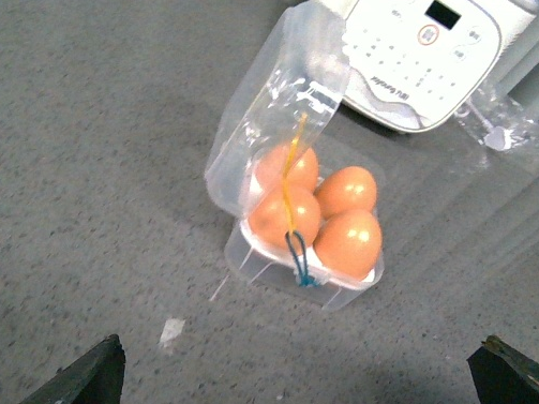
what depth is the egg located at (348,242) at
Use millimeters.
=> Depth: 253 mm.
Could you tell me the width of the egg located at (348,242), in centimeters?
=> My estimate is 3.7 cm.
